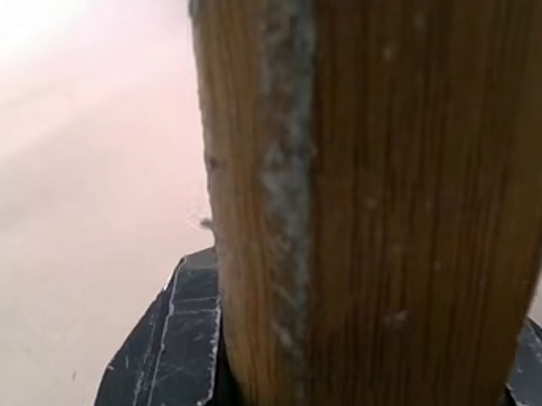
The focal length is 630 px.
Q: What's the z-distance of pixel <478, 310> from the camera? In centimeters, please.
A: Around 6 cm.
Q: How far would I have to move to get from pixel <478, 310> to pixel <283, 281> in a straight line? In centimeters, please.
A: Around 2 cm.
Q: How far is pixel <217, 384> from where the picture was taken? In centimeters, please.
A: Around 6 cm.
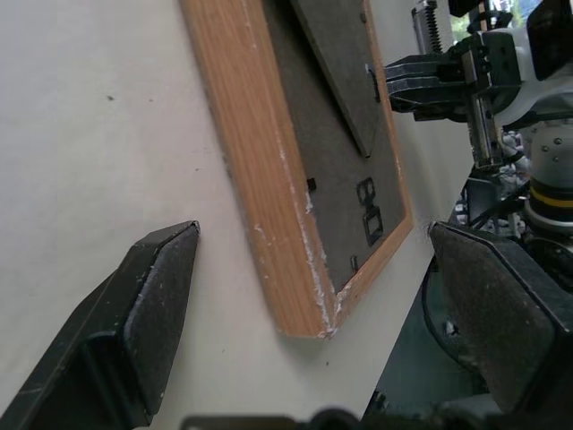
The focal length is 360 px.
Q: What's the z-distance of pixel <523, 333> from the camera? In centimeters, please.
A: Around 6 cm.
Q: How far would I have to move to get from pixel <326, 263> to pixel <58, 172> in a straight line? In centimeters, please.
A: Around 8 cm.
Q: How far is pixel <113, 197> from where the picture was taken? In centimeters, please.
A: Around 9 cm.
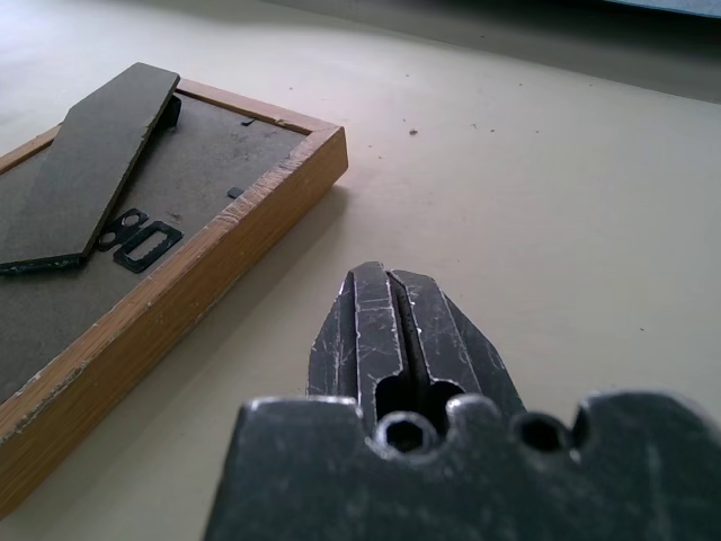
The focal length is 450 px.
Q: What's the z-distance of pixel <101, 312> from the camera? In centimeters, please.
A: Around 13 cm.
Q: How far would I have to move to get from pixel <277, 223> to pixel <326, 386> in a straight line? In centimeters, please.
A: Around 11 cm.
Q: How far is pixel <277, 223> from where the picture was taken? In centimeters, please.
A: Around 17 cm.
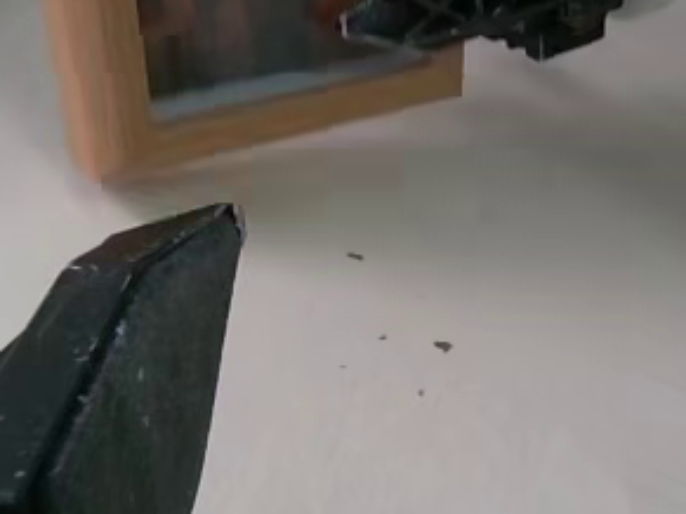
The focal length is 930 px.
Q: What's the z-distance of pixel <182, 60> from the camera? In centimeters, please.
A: Around 26 cm.
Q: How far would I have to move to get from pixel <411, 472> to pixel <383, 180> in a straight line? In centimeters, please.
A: Around 11 cm.
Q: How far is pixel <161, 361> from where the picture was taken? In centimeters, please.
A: Around 8 cm.
